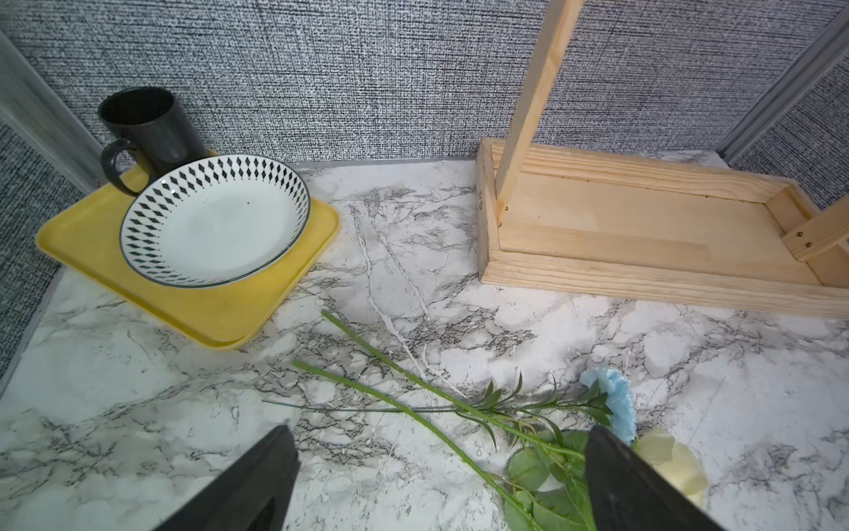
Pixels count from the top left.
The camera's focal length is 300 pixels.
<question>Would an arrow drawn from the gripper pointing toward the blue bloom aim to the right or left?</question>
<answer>right</answer>
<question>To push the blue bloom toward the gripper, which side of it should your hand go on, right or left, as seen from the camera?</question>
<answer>right</answer>
